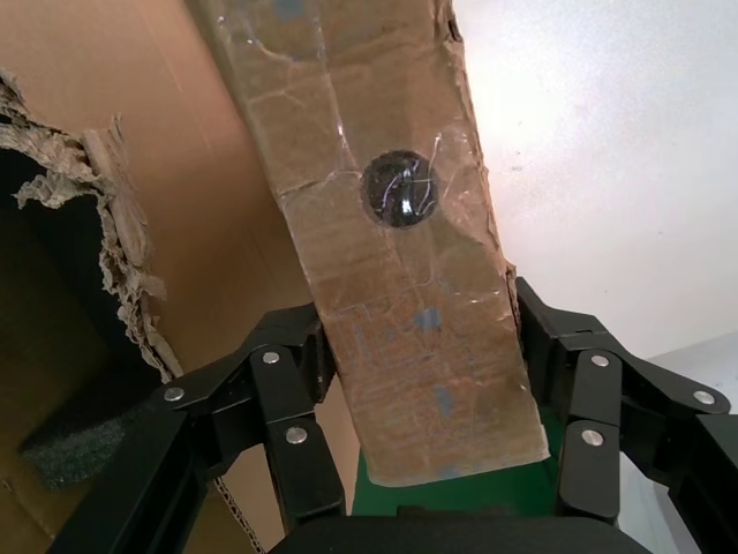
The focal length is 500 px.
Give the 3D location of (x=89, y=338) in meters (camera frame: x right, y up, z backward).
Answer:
(-0.269, -0.060, -0.498)

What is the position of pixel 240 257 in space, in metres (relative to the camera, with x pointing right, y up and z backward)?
(-0.070, 0.010, -0.280)

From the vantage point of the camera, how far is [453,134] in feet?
0.410

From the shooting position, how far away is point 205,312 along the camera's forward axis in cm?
23.7

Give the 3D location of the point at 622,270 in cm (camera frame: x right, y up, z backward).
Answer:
(18.8, 0.5, -36.0)

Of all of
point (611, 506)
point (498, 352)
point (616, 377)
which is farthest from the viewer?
point (498, 352)

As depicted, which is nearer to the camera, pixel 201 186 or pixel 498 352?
pixel 498 352

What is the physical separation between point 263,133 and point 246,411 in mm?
68

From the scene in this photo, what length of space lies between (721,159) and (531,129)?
129 mm

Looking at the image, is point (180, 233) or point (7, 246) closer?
point (180, 233)

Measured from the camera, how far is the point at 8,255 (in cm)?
45.3

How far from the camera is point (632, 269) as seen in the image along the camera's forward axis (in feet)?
1.176

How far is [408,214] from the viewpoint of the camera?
0.131 meters

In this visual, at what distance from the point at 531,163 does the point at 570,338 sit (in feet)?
0.784

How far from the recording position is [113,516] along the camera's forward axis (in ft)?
0.266

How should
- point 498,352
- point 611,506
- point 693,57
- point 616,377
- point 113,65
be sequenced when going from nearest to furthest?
point 611,506 → point 616,377 → point 498,352 → point 113,65 → point 693,57

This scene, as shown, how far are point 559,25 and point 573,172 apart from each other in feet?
0.304

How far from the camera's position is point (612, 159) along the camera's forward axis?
0.330 m

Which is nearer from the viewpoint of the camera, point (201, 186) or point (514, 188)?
point (201, 186)

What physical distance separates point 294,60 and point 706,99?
0.995ft

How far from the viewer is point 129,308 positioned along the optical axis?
0.198 metres

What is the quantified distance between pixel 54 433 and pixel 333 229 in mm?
411

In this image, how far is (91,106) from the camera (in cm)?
20.2
